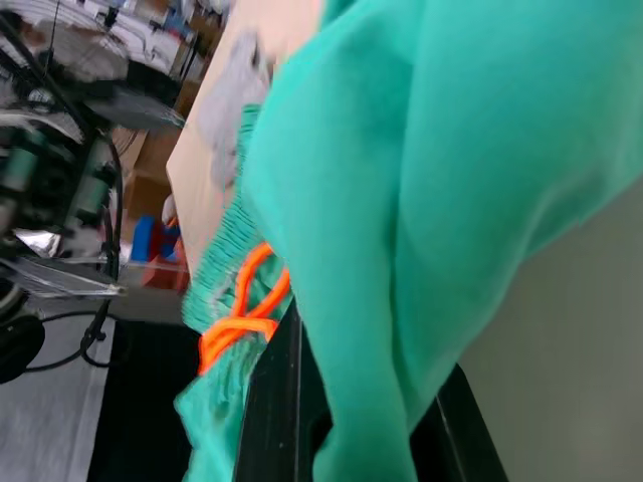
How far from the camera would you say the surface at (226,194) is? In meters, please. That's 0.388 meters.
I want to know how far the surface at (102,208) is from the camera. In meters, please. Roughly 0.222 meters from the viewpoint.
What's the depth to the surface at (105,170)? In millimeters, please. Approximately 225 millimeters.
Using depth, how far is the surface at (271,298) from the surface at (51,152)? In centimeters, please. Roughly 17.6 centimeters in a straight line.
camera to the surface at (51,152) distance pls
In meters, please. It's roughly 0.206 meters from the lens.
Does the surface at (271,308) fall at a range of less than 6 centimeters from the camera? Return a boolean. False
